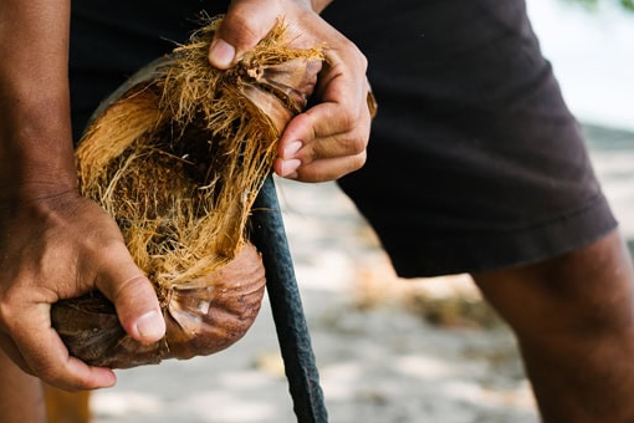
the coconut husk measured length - 1.0 ft.
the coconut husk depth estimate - 4.2 ft.
